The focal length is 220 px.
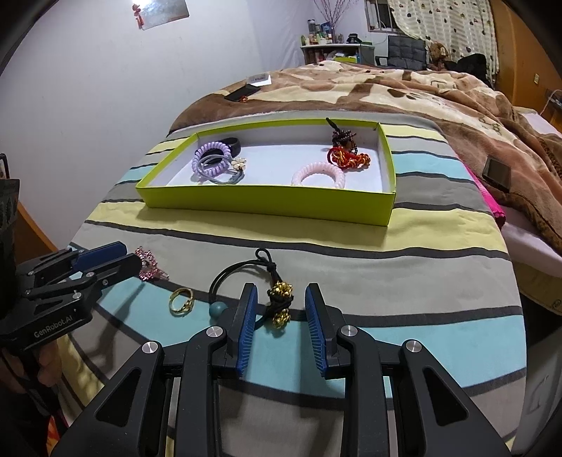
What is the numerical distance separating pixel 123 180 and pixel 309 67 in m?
1.252

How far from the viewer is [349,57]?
1.582 m

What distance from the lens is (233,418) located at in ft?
0.284

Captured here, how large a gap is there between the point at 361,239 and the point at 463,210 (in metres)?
0.113

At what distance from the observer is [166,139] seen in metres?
0.431

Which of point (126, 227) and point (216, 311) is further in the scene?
point (126, 227)

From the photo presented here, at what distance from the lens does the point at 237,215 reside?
0.636ft

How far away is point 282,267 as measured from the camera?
0.493ft

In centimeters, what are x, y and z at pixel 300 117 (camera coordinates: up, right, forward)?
(20.5, 3.6, 33.2)

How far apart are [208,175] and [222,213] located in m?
0.074

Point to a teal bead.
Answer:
[217,309]

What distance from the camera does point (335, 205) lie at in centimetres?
15.6

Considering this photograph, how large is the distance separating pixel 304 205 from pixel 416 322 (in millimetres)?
116

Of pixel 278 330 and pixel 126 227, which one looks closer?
pixel 278 330

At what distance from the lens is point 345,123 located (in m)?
0.235

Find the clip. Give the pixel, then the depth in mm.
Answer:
(150,269), 165 mm

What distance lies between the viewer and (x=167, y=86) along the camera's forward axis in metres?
1.100

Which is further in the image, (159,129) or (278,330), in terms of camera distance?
(159,129)

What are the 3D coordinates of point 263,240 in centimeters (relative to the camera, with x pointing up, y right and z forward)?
(-0.3, -1.3, 17.1)
